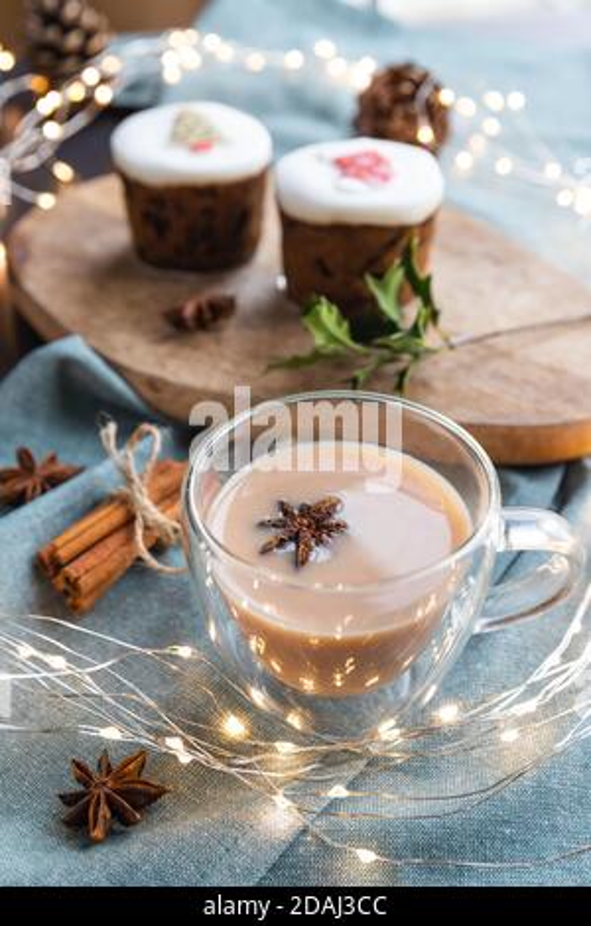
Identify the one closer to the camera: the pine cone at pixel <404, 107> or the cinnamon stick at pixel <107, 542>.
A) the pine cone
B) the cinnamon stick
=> B
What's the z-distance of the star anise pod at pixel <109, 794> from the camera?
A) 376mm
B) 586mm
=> B
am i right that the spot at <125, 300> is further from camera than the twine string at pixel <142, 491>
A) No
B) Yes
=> B
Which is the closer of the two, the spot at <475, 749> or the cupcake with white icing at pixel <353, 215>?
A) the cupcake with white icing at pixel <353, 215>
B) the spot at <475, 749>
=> B
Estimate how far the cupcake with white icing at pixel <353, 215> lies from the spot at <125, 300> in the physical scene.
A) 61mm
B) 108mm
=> B
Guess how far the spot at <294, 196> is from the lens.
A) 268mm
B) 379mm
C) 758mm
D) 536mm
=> C
